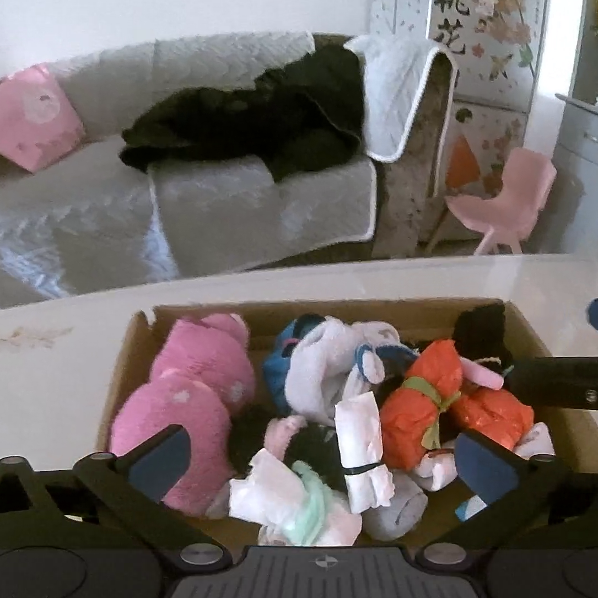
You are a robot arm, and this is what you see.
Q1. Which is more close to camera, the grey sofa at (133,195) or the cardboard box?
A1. The cardboard box.

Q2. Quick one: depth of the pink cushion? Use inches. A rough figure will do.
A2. 36 inches.

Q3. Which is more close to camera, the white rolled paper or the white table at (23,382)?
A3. The white rolled paper.

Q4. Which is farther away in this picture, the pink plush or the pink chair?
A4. The pink chair.

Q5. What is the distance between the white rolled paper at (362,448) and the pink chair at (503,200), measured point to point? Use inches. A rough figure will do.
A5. 55 inches.

